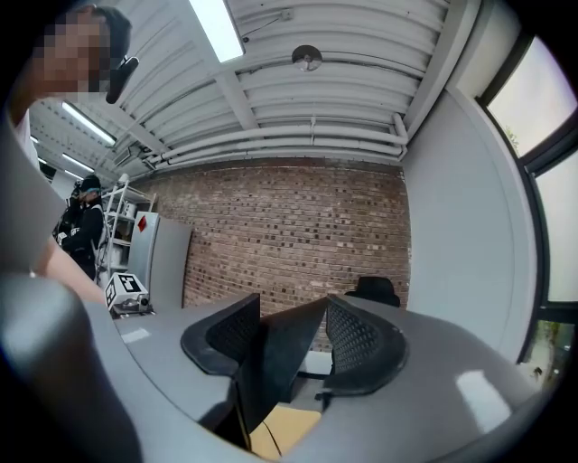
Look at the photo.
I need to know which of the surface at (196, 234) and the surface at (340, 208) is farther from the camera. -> The surface at (196, 234)
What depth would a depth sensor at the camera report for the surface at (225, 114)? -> 135 centimeters
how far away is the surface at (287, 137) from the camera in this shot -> 138 centimeters
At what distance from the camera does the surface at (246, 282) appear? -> 139 centimeters
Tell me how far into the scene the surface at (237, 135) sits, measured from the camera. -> 130 centimeters
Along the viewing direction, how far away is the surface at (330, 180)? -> 149 centimeters
